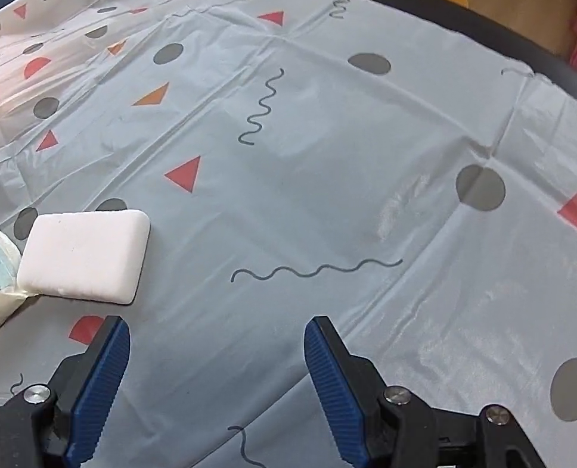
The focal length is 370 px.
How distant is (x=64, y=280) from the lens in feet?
0.639

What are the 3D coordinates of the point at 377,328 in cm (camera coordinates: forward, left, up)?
(16.8, -4.3, -4.5)

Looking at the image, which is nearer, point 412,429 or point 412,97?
point 412,429

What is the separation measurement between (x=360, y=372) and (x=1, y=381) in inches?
10.11

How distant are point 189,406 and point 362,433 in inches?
4.86

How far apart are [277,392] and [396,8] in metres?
0.304

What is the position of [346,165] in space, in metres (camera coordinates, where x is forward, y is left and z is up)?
(0.210, -0.035, 0.039)

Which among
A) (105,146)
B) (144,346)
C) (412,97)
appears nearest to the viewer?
(144,346)

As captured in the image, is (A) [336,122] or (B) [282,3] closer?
(A) [336,122]

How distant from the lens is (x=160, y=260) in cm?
20.9

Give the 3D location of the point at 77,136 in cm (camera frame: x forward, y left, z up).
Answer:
(27.6, 18.4, 8.7)

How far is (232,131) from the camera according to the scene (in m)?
0.240

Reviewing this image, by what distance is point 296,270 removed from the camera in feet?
0.626

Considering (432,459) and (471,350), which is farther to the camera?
(471,350)

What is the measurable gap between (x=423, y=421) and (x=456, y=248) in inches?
4.79

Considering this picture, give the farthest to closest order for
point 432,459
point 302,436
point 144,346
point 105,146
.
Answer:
point 105,146
point 144,346
point 302,436
point 432,459

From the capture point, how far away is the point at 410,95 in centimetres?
22.1

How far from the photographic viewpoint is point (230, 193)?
0.219m

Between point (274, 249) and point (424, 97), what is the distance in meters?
0.139

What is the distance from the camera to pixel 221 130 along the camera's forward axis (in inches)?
9.54

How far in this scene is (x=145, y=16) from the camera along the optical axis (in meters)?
0.371

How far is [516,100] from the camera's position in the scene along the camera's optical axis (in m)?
0.202
